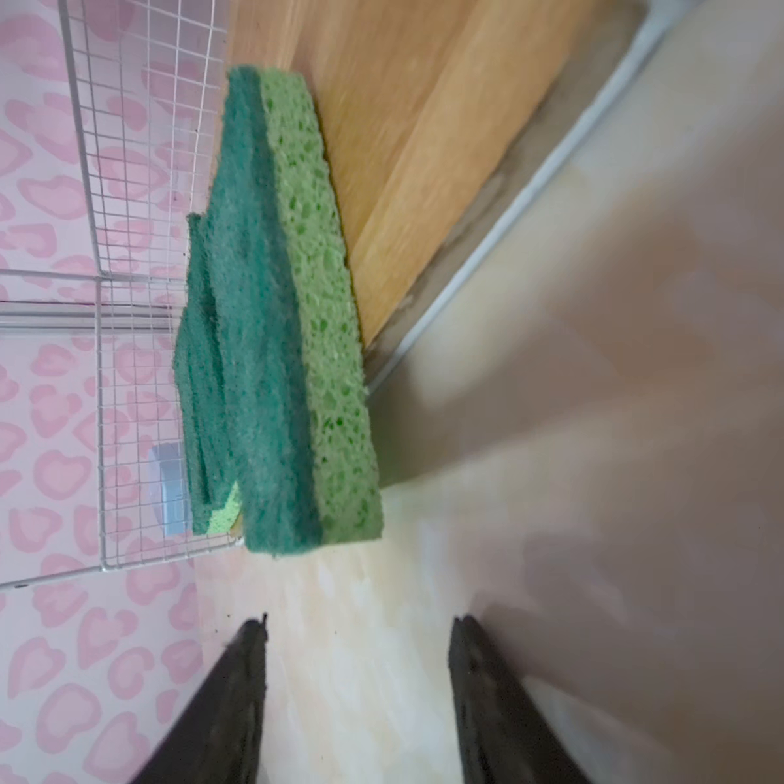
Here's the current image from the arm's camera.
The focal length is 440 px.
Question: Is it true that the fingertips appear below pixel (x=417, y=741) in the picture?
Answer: No.

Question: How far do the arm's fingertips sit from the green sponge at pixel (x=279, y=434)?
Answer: 4.6 cm.

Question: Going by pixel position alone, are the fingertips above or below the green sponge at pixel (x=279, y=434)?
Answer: Below.

